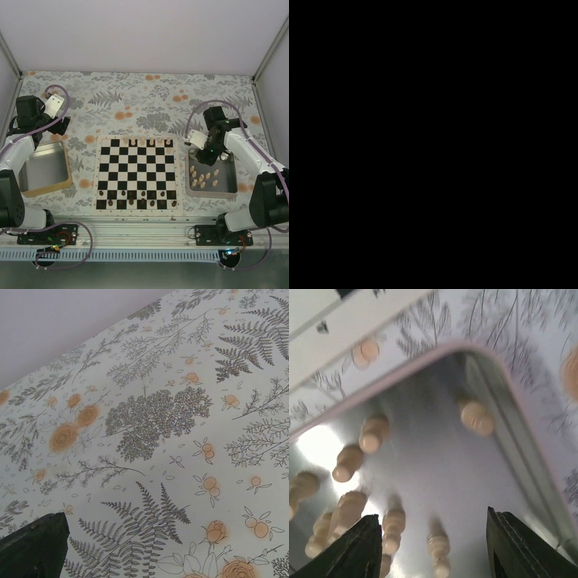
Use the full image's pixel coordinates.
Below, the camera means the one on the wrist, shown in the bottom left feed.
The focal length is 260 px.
sideways alignment to the flowered cloth located at (168,421): left 0.022 m
end effector advance needed to reach the flowered cloth located at (168,421): 0.199 m
